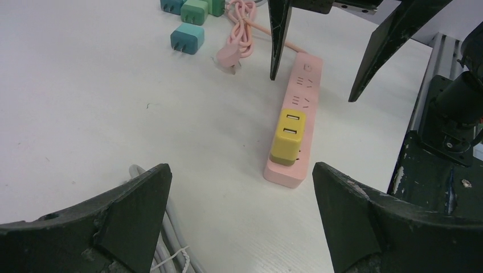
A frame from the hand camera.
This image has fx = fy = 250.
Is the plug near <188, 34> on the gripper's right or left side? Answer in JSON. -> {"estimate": "left"}
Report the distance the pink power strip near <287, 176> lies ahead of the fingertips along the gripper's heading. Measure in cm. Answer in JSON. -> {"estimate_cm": 5.1}
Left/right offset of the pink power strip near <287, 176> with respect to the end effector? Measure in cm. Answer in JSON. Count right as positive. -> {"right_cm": 4.6}
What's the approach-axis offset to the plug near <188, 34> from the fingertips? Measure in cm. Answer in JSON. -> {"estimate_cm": 28.7}
